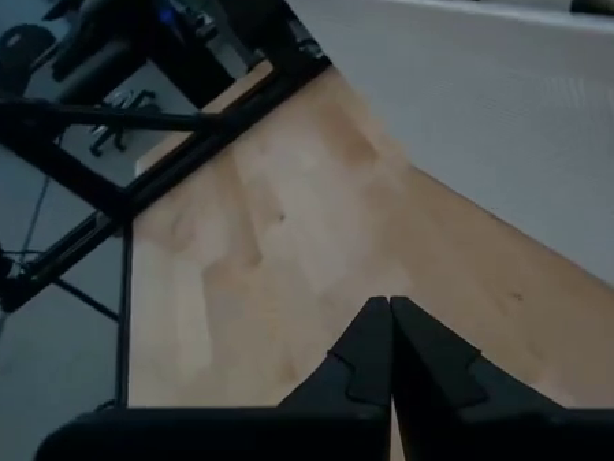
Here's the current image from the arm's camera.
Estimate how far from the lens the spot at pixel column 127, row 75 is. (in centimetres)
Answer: Roughly 100.2 centimetres.
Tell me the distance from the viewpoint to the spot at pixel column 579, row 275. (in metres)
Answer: Looks like 0.297 metres.
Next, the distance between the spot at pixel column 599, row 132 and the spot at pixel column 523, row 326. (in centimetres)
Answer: Around 17.9 centimetres.
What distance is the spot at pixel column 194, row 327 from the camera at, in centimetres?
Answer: I'd estimate 50.5 centimetres.
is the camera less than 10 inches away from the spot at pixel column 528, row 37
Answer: yes
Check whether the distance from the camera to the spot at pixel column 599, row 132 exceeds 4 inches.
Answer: yes
